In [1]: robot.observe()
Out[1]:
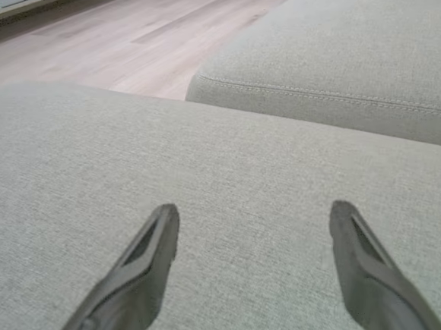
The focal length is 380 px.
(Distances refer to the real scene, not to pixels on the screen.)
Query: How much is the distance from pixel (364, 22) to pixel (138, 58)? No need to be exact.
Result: 1271 mm
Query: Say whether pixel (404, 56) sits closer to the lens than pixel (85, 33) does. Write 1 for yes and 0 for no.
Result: 1
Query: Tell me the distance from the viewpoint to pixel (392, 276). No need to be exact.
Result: 77 mm
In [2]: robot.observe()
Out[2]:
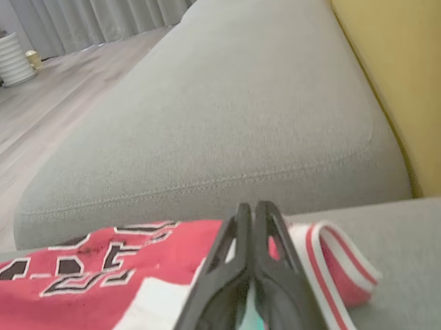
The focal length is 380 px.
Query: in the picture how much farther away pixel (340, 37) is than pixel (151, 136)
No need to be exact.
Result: 230 mm
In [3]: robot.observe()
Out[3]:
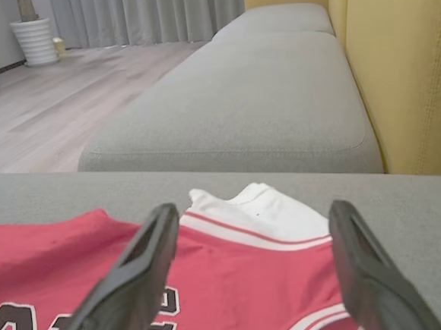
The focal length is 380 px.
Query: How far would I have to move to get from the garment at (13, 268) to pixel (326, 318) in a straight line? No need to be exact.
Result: 251 mm
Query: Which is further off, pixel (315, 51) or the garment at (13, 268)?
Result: Pixel (315, 51)
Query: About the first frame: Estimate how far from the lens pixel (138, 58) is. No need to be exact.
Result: 1666 mm
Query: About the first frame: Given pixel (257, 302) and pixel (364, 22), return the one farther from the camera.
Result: Pixel (364, 22)
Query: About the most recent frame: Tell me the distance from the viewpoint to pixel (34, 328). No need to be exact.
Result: 277 mm
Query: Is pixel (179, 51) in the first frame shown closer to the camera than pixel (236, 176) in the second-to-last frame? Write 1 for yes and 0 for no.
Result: 0
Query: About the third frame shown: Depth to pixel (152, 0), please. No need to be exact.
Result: 3772 mm
